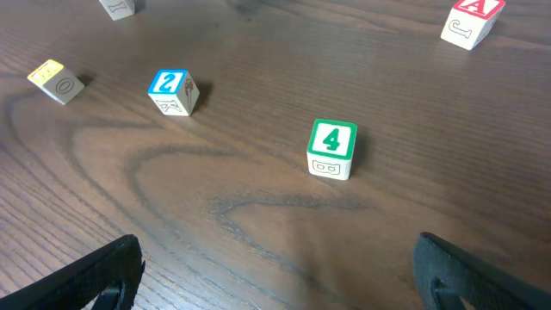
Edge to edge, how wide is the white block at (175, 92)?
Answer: 44mm
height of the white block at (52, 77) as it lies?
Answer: 30mm
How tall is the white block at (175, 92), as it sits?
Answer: 31mm
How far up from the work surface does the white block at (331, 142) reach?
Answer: 30mm
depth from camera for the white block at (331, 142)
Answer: 187mm
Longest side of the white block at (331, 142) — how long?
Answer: 41mm
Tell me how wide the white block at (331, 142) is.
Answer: 29mm
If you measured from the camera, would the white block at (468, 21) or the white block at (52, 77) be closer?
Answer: the white block at (468, 21)
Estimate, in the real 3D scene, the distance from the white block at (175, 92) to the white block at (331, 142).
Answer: 138mm
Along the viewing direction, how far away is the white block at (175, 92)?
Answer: 235mm
